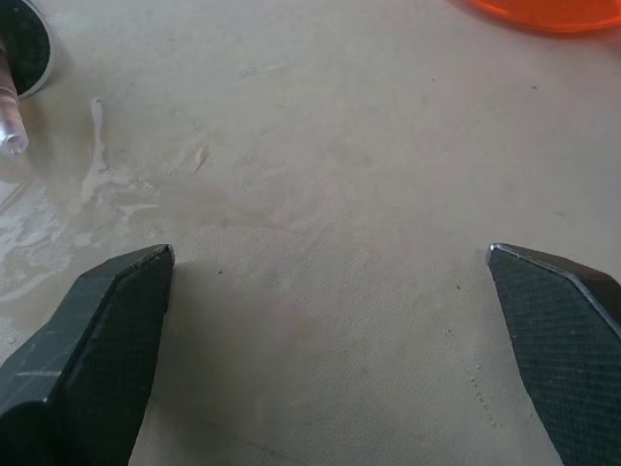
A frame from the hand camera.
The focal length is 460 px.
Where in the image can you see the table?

column 50, row 208

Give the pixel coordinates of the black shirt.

I don't see the black shirt anywhere in the frame.

